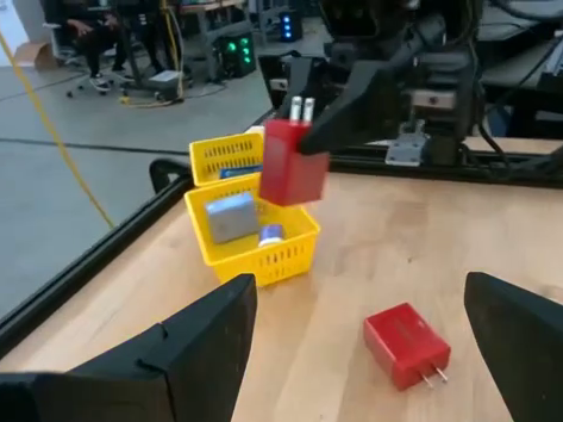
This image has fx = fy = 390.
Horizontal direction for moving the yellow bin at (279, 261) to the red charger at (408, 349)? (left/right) right
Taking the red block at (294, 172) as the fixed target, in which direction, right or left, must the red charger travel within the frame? left
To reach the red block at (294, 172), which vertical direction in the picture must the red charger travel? up
